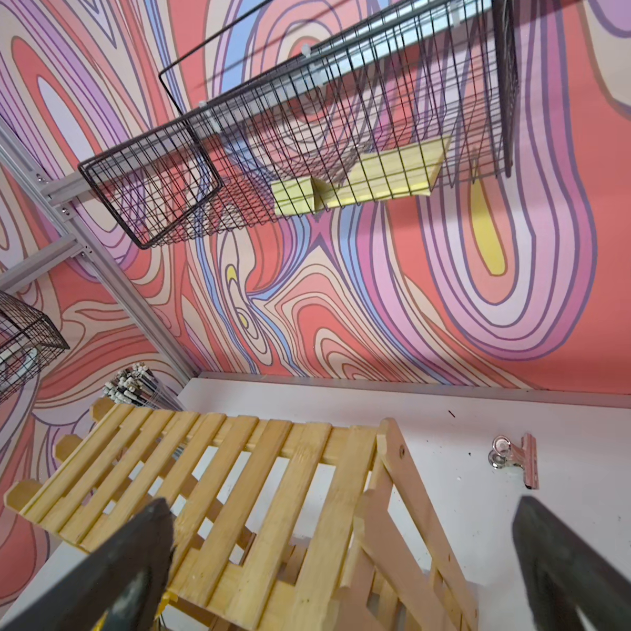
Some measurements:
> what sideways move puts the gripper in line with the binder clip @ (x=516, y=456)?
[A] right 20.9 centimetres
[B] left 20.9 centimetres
[A]
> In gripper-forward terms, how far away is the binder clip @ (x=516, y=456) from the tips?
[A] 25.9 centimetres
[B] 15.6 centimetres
[A]
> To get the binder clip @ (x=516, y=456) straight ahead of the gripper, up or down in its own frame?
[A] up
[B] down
[B]
